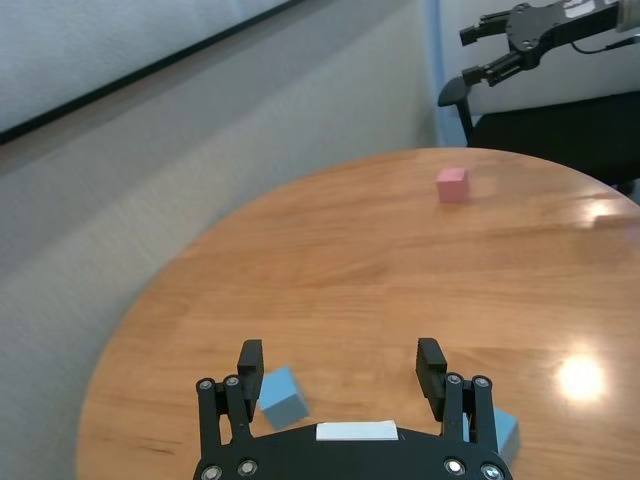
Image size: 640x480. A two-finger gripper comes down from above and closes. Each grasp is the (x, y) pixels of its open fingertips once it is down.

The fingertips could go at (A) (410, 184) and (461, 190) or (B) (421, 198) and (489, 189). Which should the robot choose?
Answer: B

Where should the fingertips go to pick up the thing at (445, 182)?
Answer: [[433, 192], [476, 190]]

